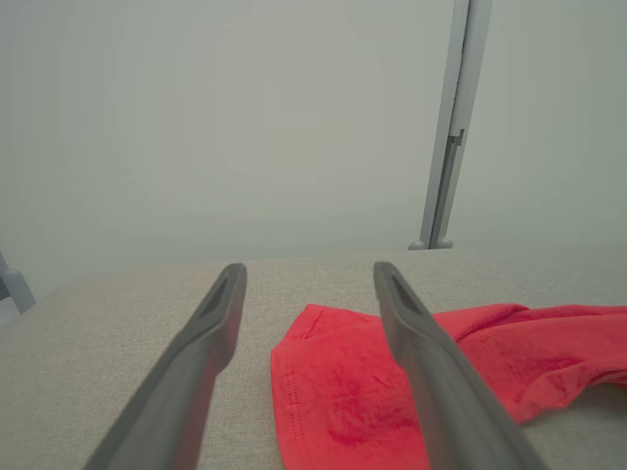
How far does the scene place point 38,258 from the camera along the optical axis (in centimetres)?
68.4

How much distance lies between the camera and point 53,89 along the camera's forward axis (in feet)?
1.84

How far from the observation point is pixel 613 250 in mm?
482

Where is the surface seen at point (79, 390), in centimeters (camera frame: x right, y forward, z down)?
(-19.3, 25.1, 12.9)

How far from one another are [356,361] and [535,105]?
0.74 meters

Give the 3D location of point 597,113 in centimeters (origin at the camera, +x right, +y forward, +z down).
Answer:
(64.0, 69.7, -27.4)

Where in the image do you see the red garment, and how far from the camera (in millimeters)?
(355,386), 220 millimeters

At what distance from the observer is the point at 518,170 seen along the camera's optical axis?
2.422 feet

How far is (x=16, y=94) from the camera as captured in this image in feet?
1.82

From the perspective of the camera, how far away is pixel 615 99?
26.99 inches

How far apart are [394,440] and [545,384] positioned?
0.362 feet

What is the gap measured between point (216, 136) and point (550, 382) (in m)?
0.63

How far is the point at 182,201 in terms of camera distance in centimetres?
67.5

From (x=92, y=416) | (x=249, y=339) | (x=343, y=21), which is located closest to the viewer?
(x=92, y=416)

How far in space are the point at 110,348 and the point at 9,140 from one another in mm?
552

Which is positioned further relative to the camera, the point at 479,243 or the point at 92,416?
the point at 479,243

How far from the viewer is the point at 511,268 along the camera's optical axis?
0.41m

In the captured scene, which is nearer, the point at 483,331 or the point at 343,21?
the point at 483,331
